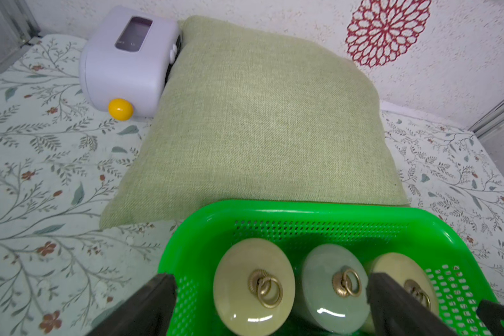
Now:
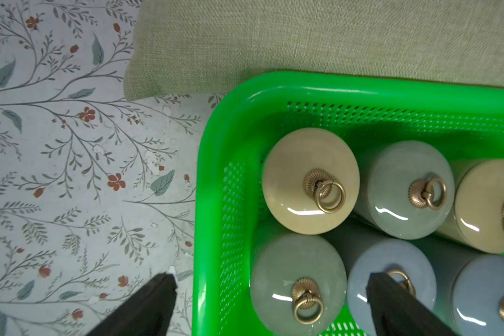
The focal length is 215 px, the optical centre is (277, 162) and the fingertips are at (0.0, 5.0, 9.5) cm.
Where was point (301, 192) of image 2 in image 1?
[247, 292]
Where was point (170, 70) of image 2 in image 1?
[146, 203]
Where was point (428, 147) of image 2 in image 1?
[339, 247]
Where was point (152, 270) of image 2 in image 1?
out of view
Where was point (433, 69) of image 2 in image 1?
[327, 195]
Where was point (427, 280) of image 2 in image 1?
out of view
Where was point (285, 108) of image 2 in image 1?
[232, 226]
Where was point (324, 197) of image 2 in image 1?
[265, 294]
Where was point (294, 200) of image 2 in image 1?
[242, 304]
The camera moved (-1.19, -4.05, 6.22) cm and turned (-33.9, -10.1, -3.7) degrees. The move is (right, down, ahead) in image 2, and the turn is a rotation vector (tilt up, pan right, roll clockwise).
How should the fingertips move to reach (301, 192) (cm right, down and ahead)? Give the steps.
Same point in image 1: (247, 292)
Lens distortion: small, but non-square pixels can throw off triangulation
Depth by eye ~ 16.3 cm
Right of the camera ~ 1.9 cm
Down from the camera ~ 2.1 cm
Offset = (right, down, depth) - fingertips = (1.9, 2.1, 16.3) - (0.0, 5.0, 9.5) = (1.9, -2.9, 6.8) cm
Is that point where the fingertips would close? no
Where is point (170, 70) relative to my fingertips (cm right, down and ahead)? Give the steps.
Same point in image 1: (146, 203)
Lens distortion: small
Without the rotation = (146, 203) rotated by (33.9, 10.1, 3.7) degrees = (188, 65)
Disparity in x = 188 - 170 = 18 px
Pixels from centre = 188 - 277 = -89 px
Depth = (focal length * move right - pixels from centre * move ahead) / disparity = (215 * (-1.19) - (-89) * 6.22) / 18 = (-255.85 - (-553.58)) / 18 = 297.73 / 18 = 16.5 cm
Right of the camera ~ -8.2 cm
Down from the camera ~ -6.7 cm
Offset = (right, down, depth) - fingertips = (-8.2, -6.7, 16.5) - (0.0, 5.0, 9.5) = (-8.2, -11.7, 7.0) cm
Is that point where the fingertips would close? no
